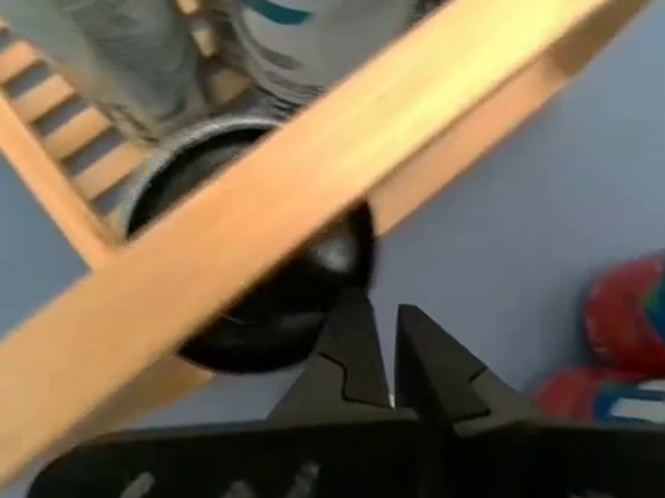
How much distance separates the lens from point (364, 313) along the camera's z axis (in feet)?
0.295

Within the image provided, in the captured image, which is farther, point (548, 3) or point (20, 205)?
point (20, 205)

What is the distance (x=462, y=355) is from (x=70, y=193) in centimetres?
22.5

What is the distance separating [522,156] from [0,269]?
27.6cm

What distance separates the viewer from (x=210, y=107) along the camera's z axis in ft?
0.823

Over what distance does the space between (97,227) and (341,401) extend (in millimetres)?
215

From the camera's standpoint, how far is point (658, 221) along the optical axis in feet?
0.875

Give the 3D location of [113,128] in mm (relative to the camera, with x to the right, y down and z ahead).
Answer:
(-114, -63, 262)

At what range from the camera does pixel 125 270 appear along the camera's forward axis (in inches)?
3.09

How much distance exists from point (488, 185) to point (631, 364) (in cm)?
11.1

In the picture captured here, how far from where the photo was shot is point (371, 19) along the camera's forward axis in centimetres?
12.2

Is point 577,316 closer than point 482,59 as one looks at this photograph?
No

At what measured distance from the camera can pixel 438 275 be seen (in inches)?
10.14

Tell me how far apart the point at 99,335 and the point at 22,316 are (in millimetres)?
203

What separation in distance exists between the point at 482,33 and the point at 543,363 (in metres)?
0.209

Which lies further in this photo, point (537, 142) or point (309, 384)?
point (537, 142)

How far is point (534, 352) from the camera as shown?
0.826 ft

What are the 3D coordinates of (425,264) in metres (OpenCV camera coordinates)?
(0.049, 0.008, 0.258)

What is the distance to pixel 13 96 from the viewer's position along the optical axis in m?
0.262

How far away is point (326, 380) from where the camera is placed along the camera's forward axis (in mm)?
67

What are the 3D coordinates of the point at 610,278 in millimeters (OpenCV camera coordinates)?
(135, 14, 236)
